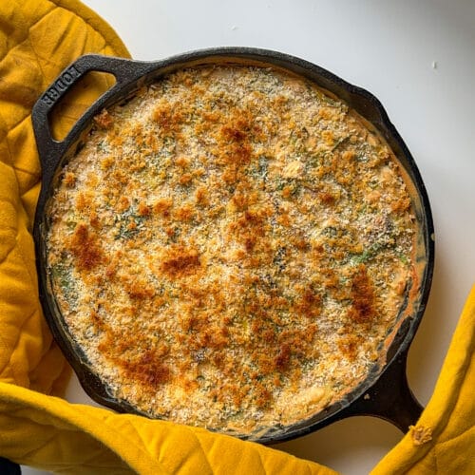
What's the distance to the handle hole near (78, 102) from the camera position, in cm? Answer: 80.4 cm.
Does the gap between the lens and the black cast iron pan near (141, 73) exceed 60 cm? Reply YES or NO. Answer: YES
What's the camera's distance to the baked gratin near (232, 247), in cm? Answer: I'd estimate 80.2 cm.
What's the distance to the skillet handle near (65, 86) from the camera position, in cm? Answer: 78.0 cm or so.
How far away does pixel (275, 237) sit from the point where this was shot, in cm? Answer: 79.9 cm from the camera.
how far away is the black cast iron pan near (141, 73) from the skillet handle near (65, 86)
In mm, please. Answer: About 60 mm.
